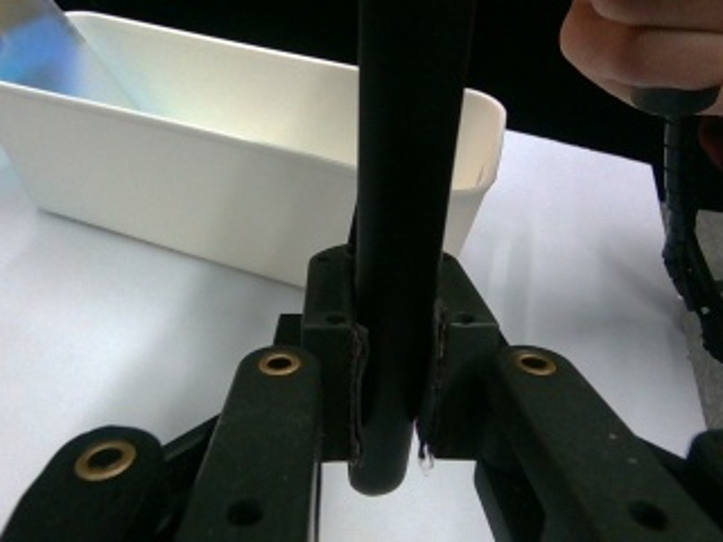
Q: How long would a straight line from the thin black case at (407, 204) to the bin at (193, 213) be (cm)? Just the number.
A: 21.1
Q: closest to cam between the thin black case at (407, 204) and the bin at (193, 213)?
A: thin black case
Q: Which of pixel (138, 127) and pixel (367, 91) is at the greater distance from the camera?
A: pixel (138, 127)
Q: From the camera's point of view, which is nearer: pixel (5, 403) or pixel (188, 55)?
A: pixel (5, 403)
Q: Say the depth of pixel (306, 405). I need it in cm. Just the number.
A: 6.4
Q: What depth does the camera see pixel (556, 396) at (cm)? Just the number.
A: 6.8
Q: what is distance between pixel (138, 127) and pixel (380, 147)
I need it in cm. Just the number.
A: 19.6
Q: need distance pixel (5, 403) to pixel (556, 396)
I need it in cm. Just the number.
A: 24.2
